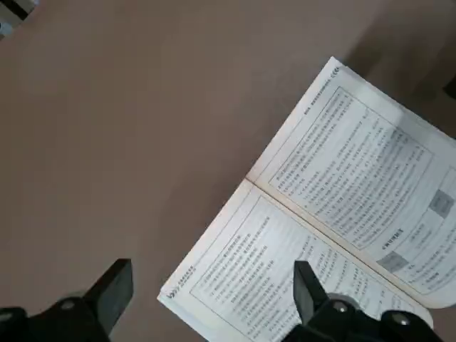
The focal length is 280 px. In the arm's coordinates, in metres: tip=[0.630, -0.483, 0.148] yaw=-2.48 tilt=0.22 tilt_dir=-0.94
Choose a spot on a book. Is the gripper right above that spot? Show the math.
Book: at (349, 192)
Going straight down, the gripper lands at: (221, 239)
Offset right in the picture ≈ 0.133 m
Offset up in the picture ≈ 0.045 m
Picture right, in the arm's axes = (cos(yaw), sin(yaw)) = (cos(-2.48), sin(-2.48)) = (-0.789, -0.614)
Picture up, in the arm's axes = (-sin(yaw), cos(yaw)) = (0.614, -0.789)
Move = offset right × picture right + offset up × picture up = 0.133 × (-0.789, -0.614) + 0.045 × (0.614, -0.789) = (-0.077, -0.117) m
Goal = tip + move = (0.630, -0.483) + (-0.077, -0.117) = (0.553, -0.600) m
Distance to move = √((-0.077)² + (-0.117)²) = 0.140 m
Lined up (within 0.02 m)? 0.140 ≥ 0.02, so no
